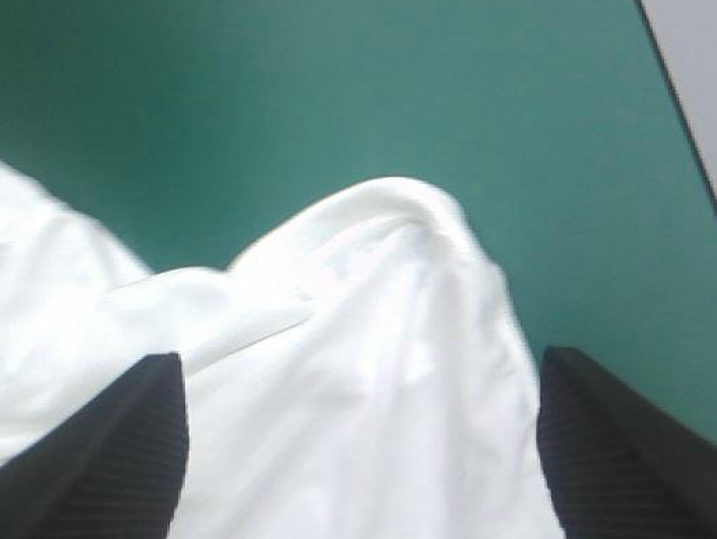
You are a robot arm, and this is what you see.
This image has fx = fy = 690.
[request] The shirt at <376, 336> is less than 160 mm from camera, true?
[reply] No
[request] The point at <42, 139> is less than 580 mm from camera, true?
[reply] Yes
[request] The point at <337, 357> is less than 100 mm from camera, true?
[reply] No
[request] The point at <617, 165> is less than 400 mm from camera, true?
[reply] Yes
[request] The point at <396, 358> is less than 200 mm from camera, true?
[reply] No
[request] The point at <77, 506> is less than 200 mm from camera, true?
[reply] Yes
